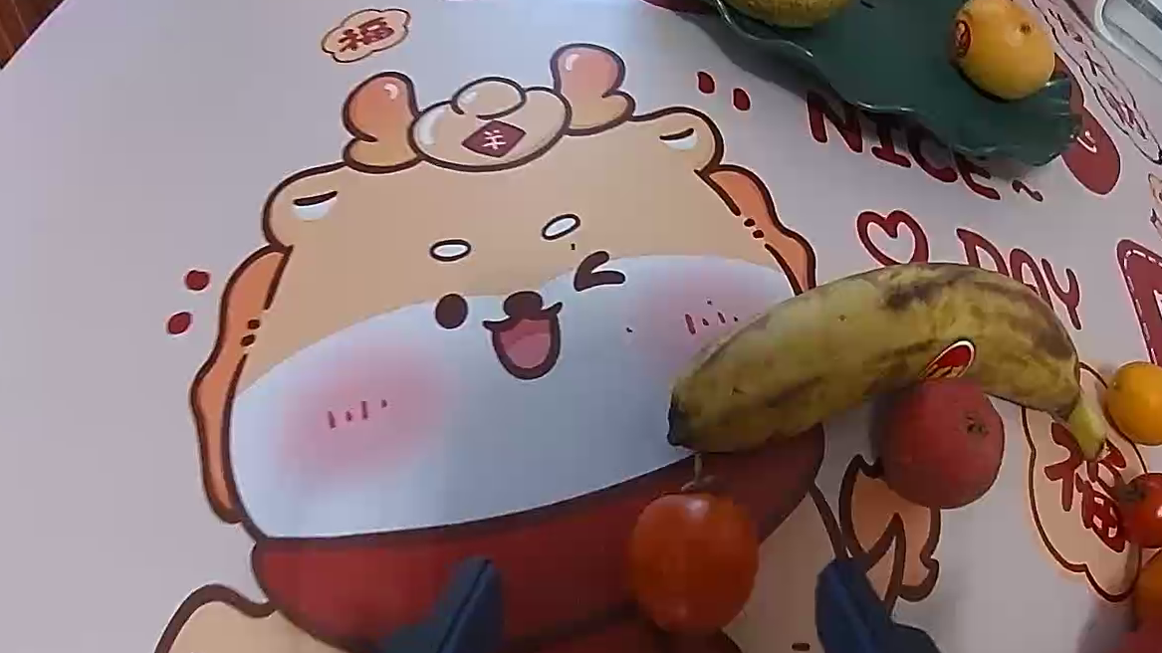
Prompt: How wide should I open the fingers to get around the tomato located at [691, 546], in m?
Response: 0.026

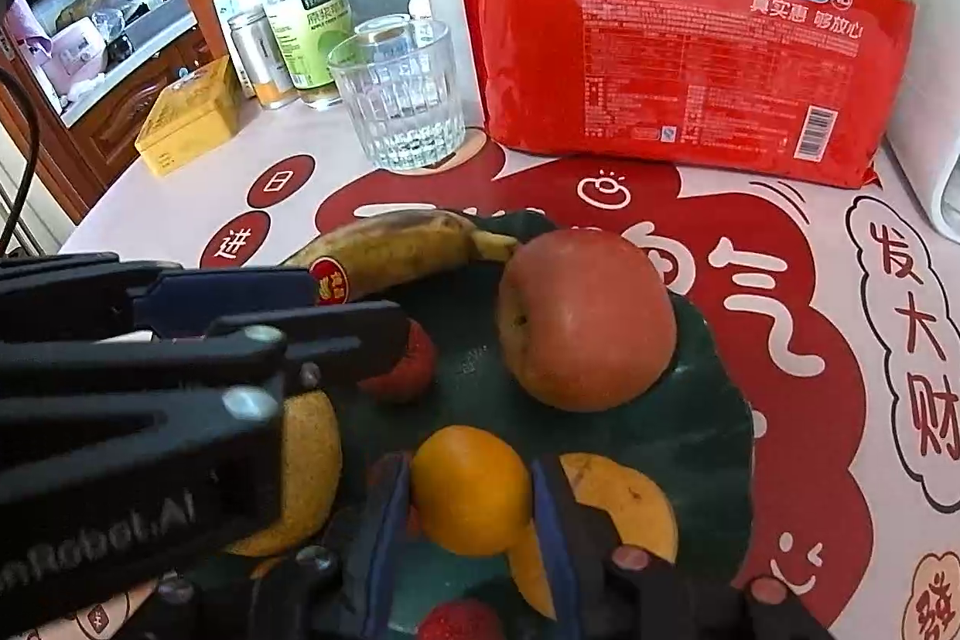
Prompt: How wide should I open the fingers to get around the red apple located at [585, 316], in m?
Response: 0.063

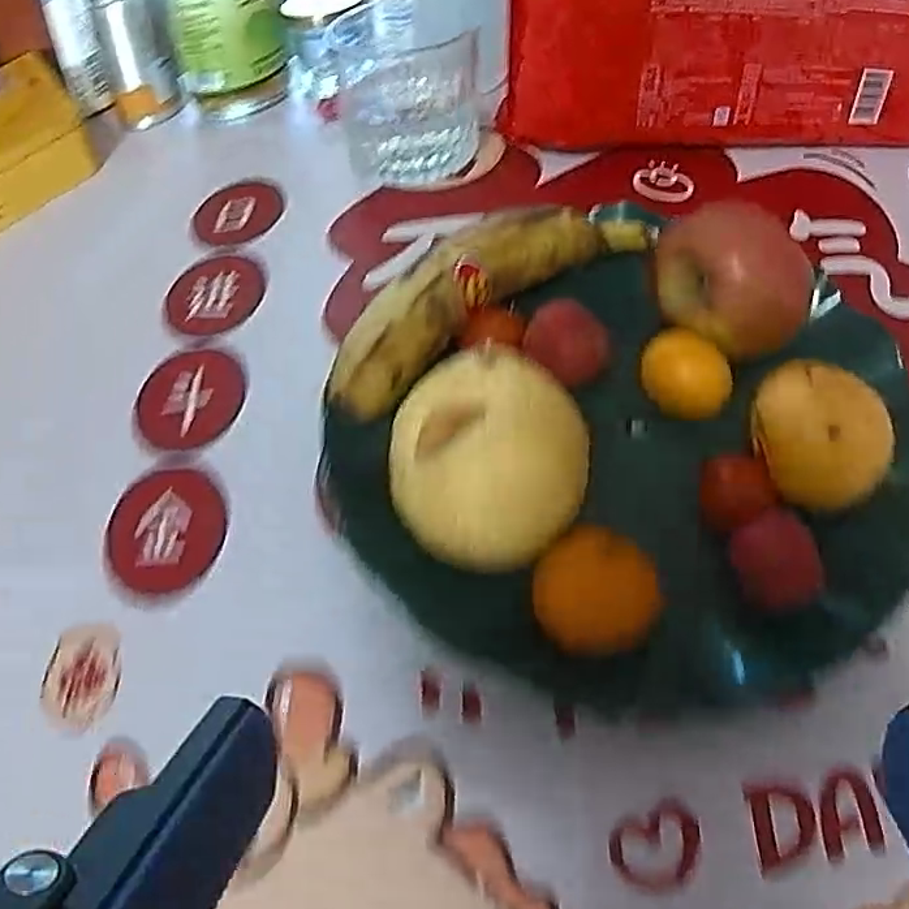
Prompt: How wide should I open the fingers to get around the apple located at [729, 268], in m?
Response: 0.068

